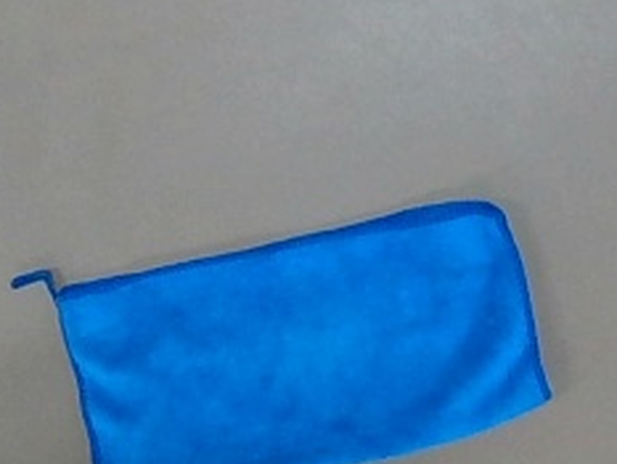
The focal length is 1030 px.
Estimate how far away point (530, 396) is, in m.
0.653
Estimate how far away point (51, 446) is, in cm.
65.5
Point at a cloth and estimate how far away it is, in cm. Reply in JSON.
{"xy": [372, 340], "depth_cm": 65.2}
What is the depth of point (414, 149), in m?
0.643
